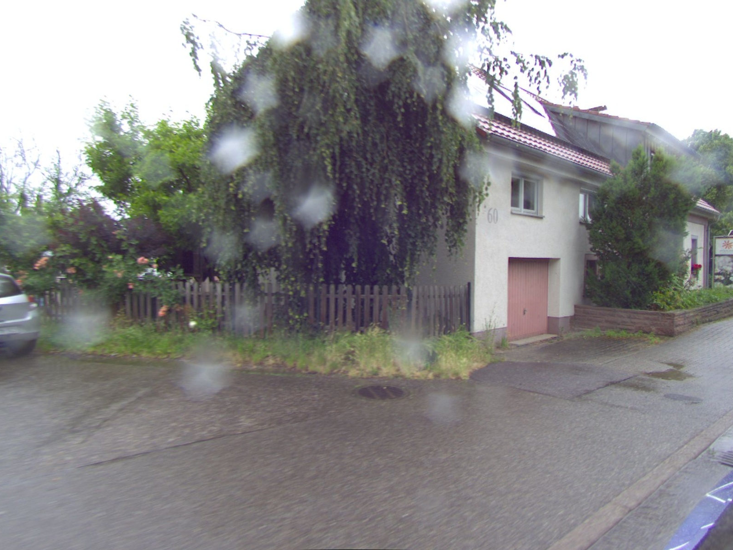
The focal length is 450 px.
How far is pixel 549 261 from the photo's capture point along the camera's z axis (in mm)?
11837

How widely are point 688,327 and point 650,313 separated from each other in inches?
40.2

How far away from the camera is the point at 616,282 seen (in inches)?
454

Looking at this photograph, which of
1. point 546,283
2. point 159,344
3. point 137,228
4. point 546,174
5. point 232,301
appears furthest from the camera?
point 546,283

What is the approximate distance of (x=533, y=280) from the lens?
36.9 ft

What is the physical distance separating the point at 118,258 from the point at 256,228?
3.21 metres

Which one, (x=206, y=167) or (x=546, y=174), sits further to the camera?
(x=546, y=174)

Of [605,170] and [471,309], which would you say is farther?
[605,170]

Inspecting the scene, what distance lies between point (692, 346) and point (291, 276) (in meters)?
7.90

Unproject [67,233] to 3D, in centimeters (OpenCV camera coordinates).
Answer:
(-632, -84, 943)

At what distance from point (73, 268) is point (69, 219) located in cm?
103

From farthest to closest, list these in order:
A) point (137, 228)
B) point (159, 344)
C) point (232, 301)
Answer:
point (137, 228) → point (232, 301) → point (159, 344)

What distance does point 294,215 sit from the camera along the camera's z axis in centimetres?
731

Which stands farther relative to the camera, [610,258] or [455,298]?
[610,258]

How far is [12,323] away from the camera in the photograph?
736cm

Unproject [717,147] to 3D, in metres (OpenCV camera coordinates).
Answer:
(32.20, -11.27, 42.44)

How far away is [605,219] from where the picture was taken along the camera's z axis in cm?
1138

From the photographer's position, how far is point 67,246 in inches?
345

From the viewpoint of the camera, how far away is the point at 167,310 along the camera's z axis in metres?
8.81

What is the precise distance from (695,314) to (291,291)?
33.2 feet

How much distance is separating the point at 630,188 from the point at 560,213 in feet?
5.18

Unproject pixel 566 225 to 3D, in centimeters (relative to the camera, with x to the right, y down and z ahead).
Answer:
(508, -122, 1171)

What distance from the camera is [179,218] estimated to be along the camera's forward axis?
10.5 metres
